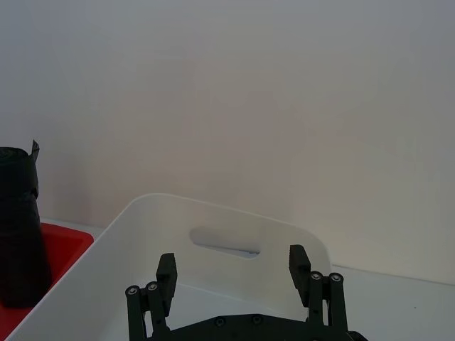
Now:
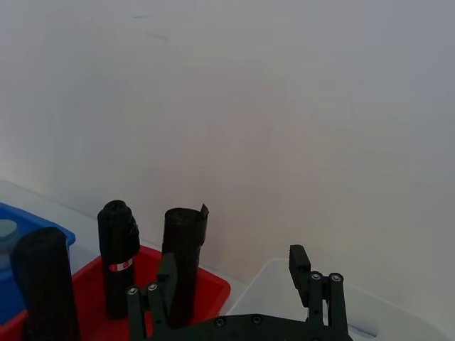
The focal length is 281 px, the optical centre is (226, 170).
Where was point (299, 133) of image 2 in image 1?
[153, 37]
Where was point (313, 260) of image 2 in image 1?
[193, 192]
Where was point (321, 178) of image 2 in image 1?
[188, 94]
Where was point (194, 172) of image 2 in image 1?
[28, 103]
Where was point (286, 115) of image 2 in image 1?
[132, 11]
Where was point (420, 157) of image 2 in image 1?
[287, 57]
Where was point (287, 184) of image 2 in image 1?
[150, 106]
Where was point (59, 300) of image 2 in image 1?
out of view
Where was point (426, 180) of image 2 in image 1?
[294, 85]
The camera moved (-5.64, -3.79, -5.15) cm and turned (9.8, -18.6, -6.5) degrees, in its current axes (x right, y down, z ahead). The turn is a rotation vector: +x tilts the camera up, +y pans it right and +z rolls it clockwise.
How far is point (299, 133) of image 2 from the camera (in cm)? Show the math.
Match in image 1: (153, 37)
Lens distortion: small
Corrected for the turn = (153, 37) rotated by (-9.8, 18.6, 6.5) degrees = (259, 93)
Disparity in x = 259 - 299 = -40 px
Pixels from centre = 259 - 226 = 33 px
Depth = (focal length · move right - pixels from centre · move ahead) / disparity = (281 · (-5.64) - 33 · (-5.15)) / (-40) = (-1584.84 - (-169.95)) / (-40) = -1414.89 / (-40) = 35.4 cm
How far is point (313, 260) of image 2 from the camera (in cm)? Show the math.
Match in image 1: (193, 192)
Lens distortion: small
Corrected for the turn = (193, 192) rotated by (-9.8, 18.6, 6.5) degrees = (280, 244)
Disparity in x = 280 - 313 = -33 px
Pixels from centre = 280 - 226 = 54 px
Depth = (focal length · move right - pixels from centre · move ahead) / disparity = (281 · (-5.64) - 54 · (-5.15)) / (-33) = (-1584.84 - (-278.1)) / (-33) = -1306.74 / (-33) = 39.6 cm
